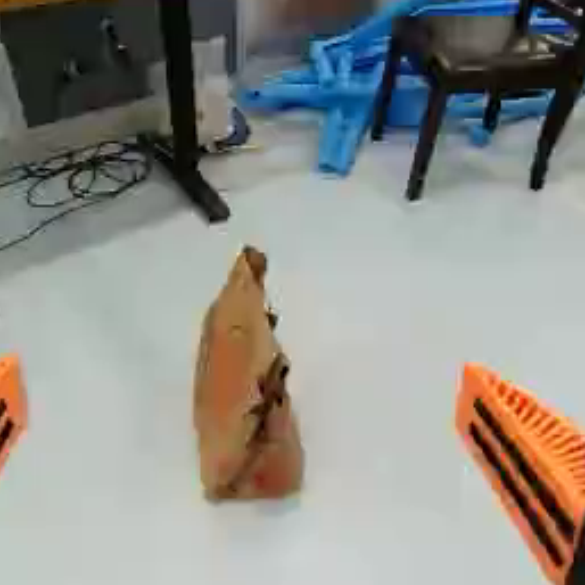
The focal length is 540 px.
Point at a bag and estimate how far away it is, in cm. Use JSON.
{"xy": [246, 408], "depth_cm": 88.1}
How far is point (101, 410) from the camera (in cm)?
113.6
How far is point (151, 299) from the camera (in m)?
1.381
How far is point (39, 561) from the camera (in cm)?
91.7
